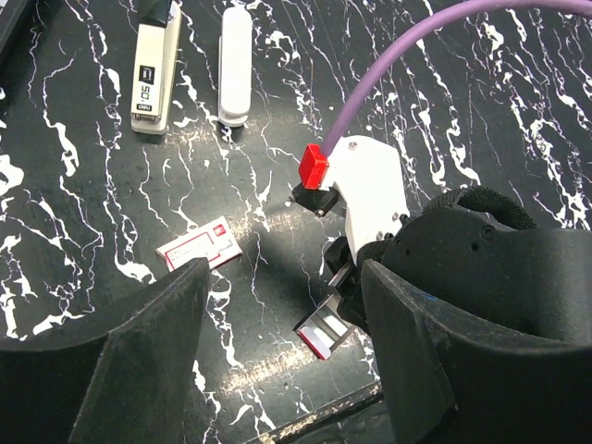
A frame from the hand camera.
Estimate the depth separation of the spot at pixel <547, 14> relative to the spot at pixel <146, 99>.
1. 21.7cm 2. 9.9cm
1
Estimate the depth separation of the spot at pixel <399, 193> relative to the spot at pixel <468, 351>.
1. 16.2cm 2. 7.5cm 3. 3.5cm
1
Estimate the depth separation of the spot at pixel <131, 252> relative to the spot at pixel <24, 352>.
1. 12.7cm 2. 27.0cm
2
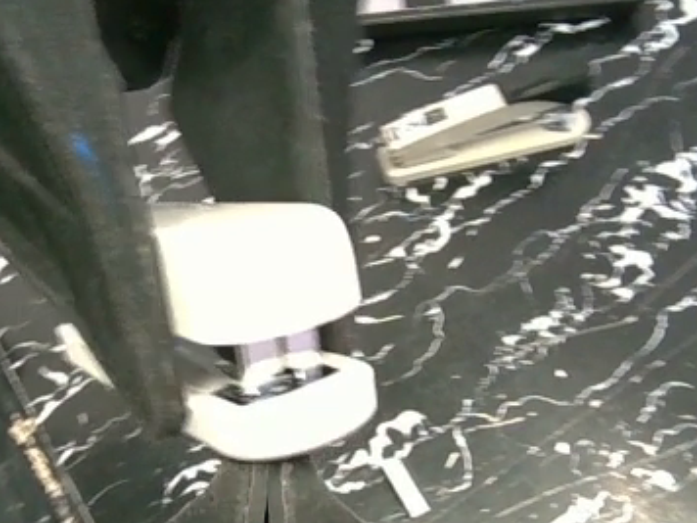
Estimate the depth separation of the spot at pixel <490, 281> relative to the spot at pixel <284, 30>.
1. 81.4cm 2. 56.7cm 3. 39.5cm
3
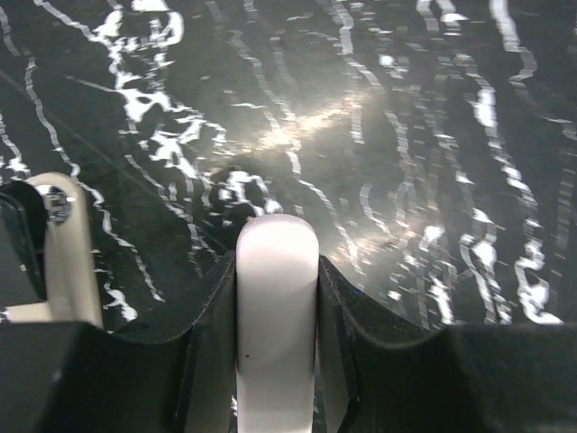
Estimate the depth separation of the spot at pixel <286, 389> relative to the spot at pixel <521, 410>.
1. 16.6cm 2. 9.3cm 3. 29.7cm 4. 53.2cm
2
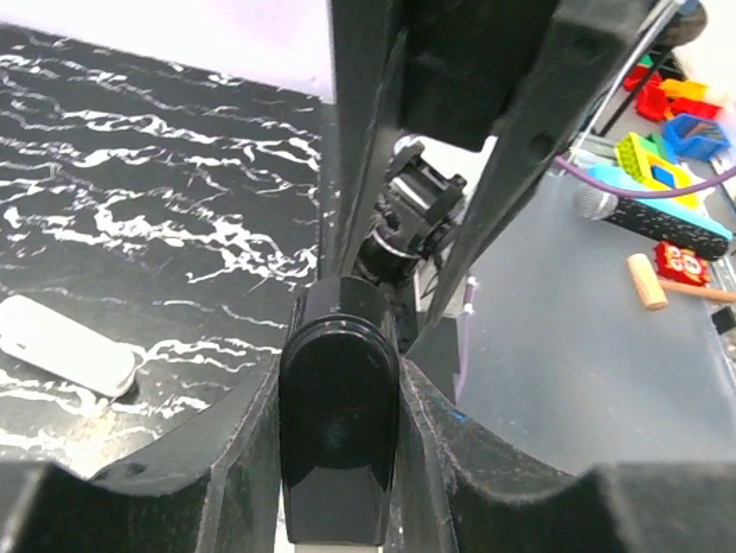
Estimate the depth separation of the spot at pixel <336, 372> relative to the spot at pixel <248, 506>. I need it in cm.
3.3cm
